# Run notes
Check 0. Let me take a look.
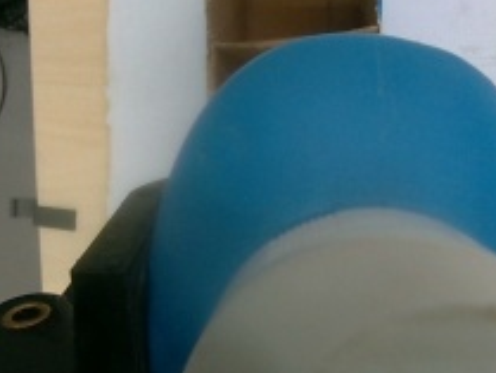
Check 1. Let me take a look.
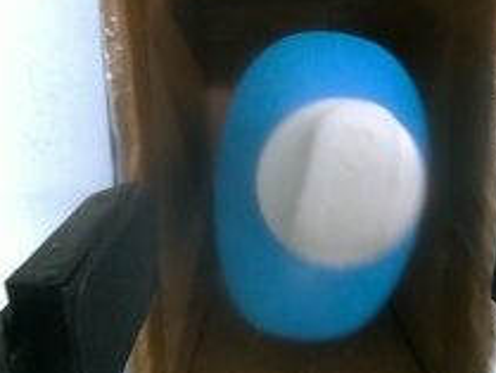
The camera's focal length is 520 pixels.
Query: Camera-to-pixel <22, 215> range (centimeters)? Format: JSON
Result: {"value_cm": 33.4}
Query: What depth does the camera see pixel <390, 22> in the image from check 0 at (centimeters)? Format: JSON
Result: {"value_cm": 42.0}
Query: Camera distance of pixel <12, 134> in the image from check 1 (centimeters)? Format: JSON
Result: {"value_cm": 32.5}
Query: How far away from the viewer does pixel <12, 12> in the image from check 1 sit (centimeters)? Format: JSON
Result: {"value_cm": 31.2}
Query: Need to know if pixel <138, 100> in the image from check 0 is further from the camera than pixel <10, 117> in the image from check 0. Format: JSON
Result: {"value": false}
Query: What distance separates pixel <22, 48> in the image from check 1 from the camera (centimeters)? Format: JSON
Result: {"value_cm": 31.6}
